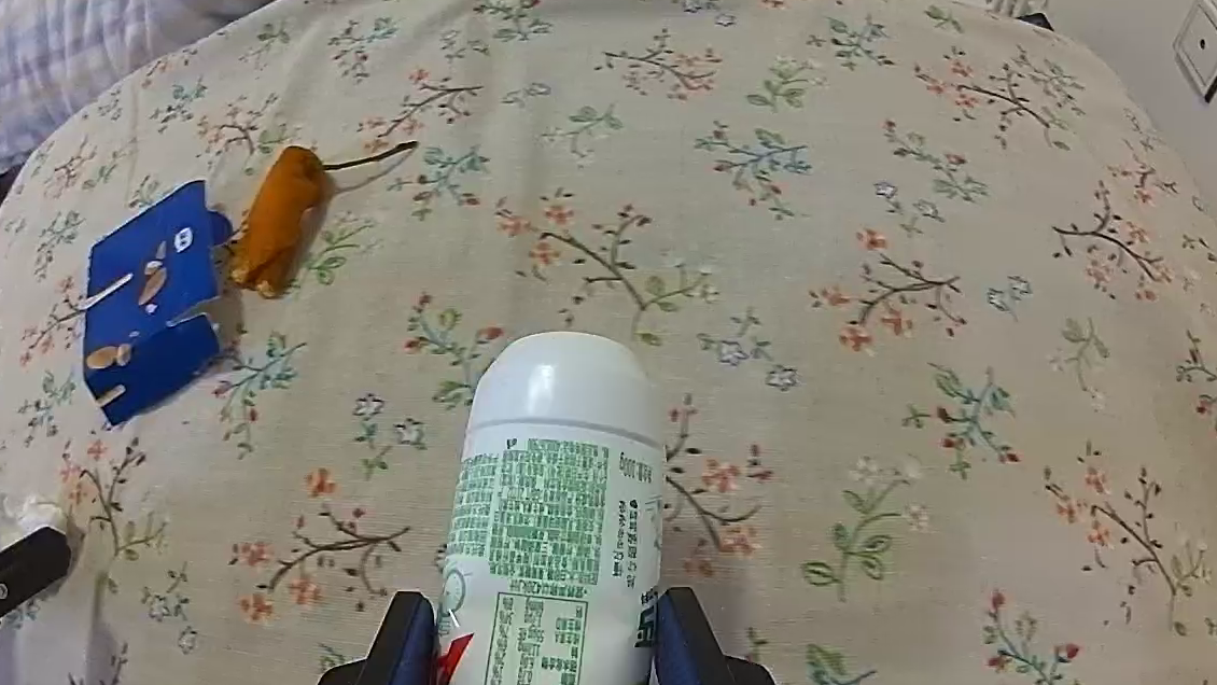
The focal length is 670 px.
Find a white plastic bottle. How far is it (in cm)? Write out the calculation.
Position in the image: (544, 647)
Endpoints: (438, 626), (652, 649)
Size in the image = sqrt((652 - 438)^2 + (649 - 626)^2) = 215 px
Real size ≈ 3.7 cm
Depth = focal length * real size / size in the image = 670 * 3.7 / 215 = 11.5 cm
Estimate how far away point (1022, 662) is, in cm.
15.3
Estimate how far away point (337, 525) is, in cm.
20.0
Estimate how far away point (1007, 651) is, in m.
0.155
